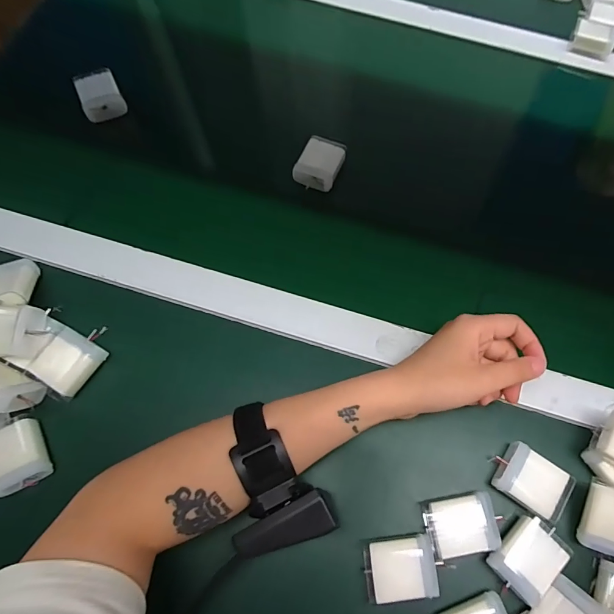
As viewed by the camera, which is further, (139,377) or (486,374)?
(139,377)

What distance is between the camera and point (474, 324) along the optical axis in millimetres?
289

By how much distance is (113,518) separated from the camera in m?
0.25

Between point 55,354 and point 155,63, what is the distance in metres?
0.54

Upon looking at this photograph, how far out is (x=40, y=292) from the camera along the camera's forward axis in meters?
0.39

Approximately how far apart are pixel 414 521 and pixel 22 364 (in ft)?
1.15

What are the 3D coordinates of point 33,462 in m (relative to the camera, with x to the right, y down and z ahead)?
(-0.209, 0.125, 0.325)

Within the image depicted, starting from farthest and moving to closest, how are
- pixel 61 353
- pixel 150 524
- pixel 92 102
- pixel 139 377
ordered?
pixel 92 102, pixel 139 377, pixel 61 353, pixel 150 524

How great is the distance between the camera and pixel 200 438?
11.77 inches

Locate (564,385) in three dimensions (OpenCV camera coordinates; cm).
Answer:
(23.3, 7.2, 32.5)

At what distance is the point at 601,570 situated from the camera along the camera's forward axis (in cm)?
25.2

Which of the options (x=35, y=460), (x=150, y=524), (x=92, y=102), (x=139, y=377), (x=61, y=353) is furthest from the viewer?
(x=92, y=102)

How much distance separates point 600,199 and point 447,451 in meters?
0.65

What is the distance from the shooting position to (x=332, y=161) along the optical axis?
1.434 feet

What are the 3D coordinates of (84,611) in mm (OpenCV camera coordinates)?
(-111, 156, 198)

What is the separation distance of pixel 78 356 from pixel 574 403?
16.93 inches

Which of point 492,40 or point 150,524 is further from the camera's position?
point 492,40

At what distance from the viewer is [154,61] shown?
711 millimetres

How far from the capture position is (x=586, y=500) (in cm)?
27.0

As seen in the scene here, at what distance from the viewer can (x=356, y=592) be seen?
282 millimetres

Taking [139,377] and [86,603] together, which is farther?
[139,377]

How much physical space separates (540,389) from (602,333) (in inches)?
9.78

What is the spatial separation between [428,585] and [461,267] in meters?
0.46
